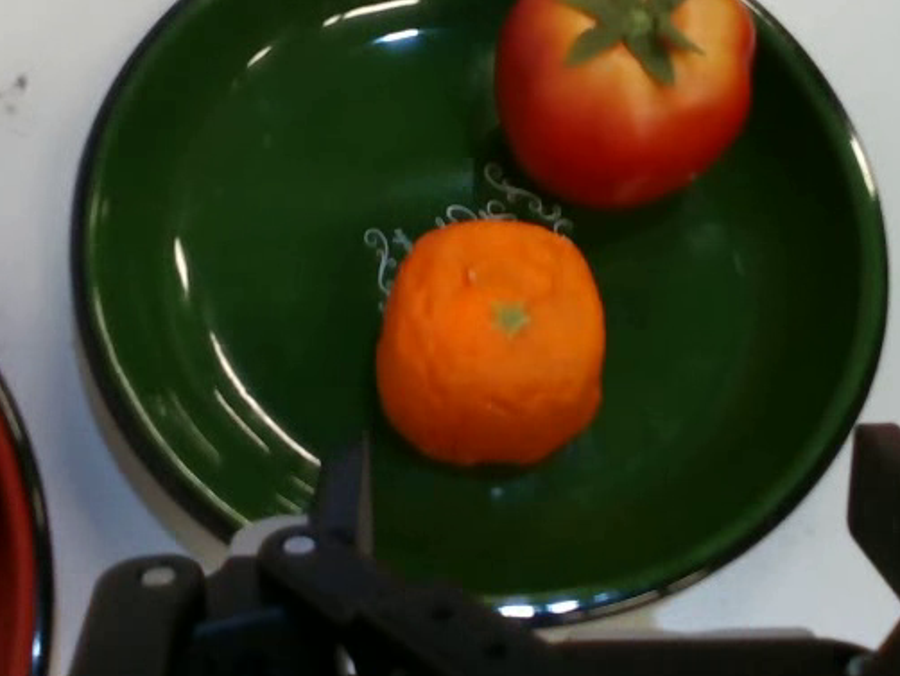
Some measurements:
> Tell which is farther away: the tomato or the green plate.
The green plate is further.
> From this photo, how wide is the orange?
Best guess: 58 mm.
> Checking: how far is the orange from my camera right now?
The camera is 267 mm from the orange.
